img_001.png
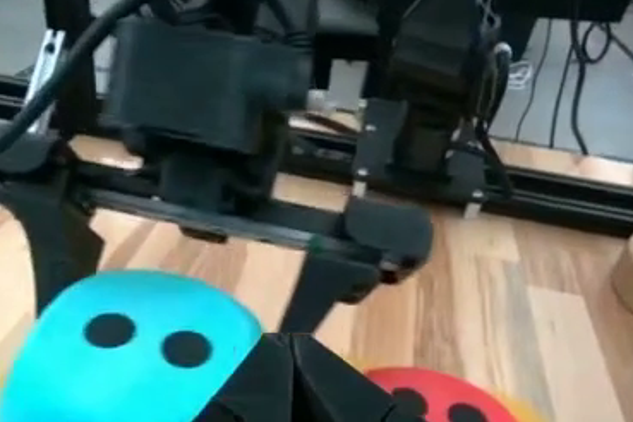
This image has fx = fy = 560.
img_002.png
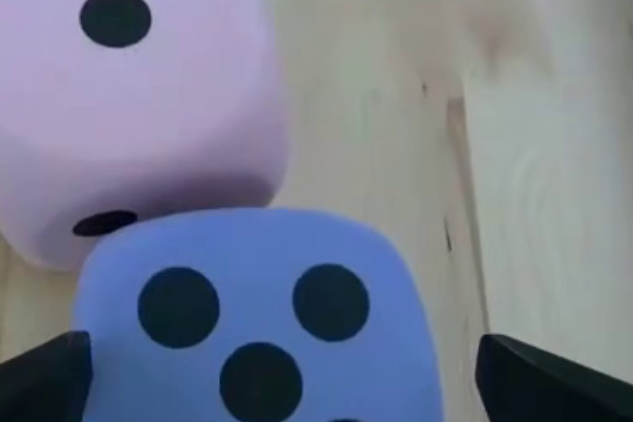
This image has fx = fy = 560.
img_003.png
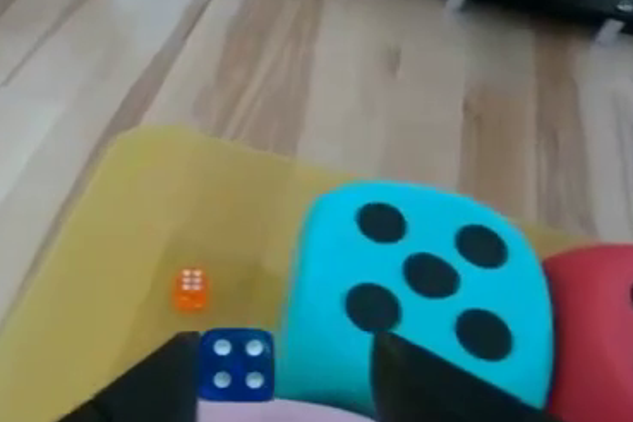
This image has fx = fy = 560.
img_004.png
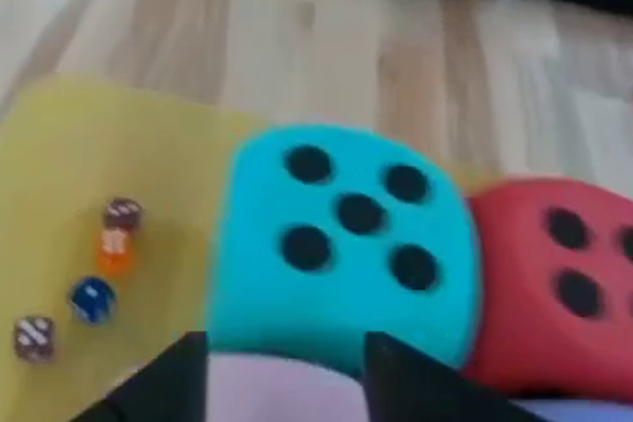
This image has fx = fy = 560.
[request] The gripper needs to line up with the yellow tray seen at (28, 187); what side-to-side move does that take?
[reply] 10.5 cm to the left.
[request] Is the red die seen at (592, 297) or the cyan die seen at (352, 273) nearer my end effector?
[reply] The cyan die.
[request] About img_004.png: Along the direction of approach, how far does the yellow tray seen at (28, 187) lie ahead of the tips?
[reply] 15.4 cm.
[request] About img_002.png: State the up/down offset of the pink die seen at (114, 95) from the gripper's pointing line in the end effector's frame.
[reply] 4.6 cm up.
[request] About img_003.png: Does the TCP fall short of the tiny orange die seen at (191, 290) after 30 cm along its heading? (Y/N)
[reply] N.
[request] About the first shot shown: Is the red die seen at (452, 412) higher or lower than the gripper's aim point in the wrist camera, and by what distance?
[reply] 9.1 cm down.
